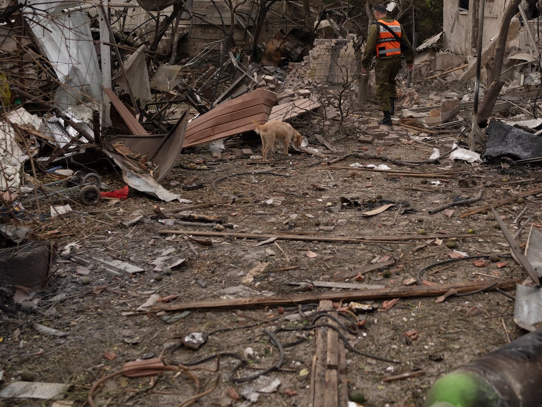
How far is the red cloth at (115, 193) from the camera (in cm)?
680.1
